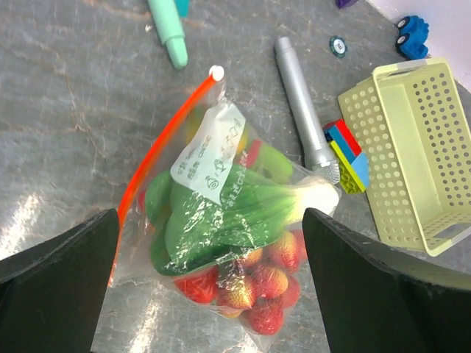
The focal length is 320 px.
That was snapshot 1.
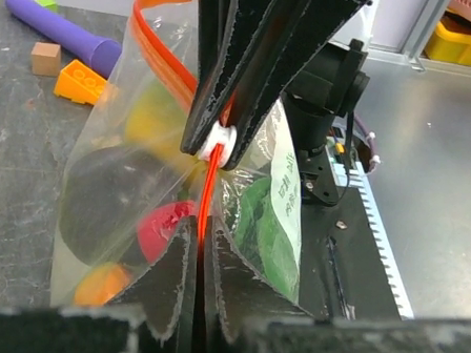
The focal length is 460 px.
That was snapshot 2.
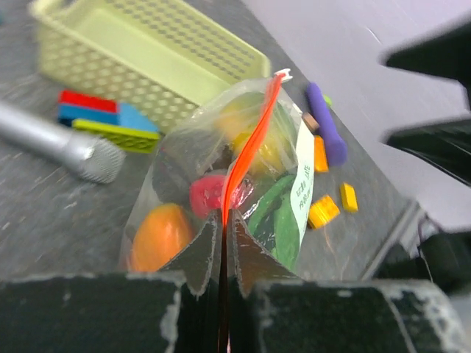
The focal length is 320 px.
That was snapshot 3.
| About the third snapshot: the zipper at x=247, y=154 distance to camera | 16.5cm. |
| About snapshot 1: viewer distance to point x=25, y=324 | 7.2cm. |
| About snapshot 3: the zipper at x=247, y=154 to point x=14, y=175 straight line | 26.4cm. |
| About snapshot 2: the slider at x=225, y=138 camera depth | 15.6cm. |
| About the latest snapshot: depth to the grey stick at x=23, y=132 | 30.5cm. |
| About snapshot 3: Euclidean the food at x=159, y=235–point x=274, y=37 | 81.5cm. |
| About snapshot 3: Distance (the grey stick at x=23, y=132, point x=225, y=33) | 34.4cm. |
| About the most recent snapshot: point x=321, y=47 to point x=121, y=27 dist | 49.2cm. |
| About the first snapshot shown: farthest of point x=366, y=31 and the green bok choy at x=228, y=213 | Point x=366, y=31. |
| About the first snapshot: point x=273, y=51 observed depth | 50.3cm. |
